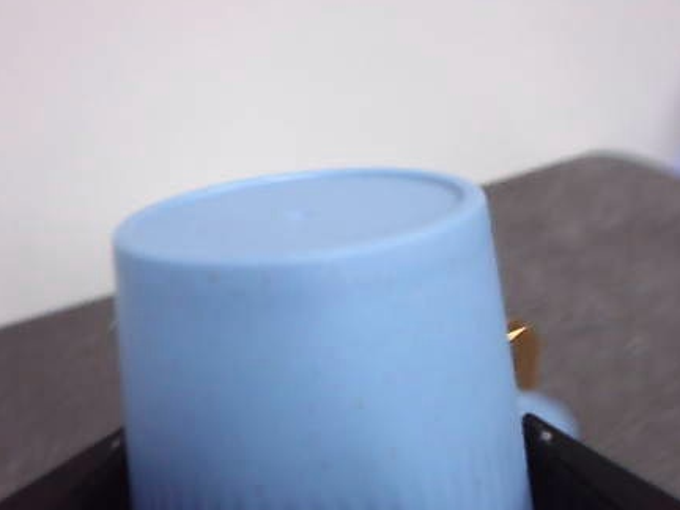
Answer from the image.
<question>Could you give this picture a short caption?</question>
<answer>Close-up from a robot gripper's camera</answer>
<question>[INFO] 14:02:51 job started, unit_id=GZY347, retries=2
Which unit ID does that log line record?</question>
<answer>The log line records the unit ID GZY347.</answer>
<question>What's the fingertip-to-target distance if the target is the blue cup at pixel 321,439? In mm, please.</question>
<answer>From the fingertips, the distance to the blue cup at pixel 321,439 comes to 47 mm.</answer>
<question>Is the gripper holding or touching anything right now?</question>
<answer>It appears to have an upside-down light blue cup between its dark fingers.</answer>
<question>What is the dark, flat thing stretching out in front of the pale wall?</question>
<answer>A dark grey-brown surface, like a tabletop</answer>
